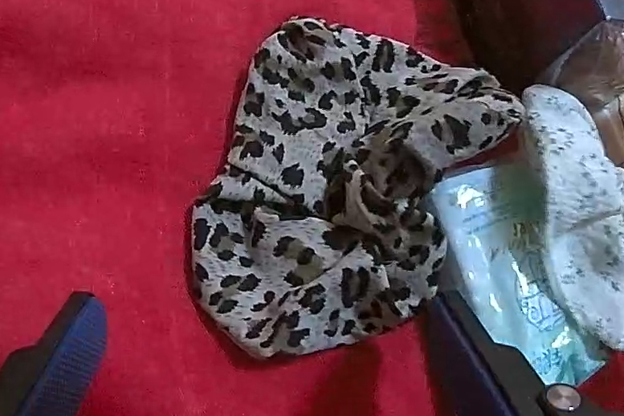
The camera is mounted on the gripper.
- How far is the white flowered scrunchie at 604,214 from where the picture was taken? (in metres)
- ~0.116 m.
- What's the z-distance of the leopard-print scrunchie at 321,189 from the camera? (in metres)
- ~0.134 m.
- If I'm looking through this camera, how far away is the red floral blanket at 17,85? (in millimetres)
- ~136 mm.
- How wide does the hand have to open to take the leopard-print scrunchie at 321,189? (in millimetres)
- ~64 mm.
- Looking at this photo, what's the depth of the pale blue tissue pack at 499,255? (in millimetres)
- ~124 mm.
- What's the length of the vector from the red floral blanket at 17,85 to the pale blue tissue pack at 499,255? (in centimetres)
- ~14.9 cm.
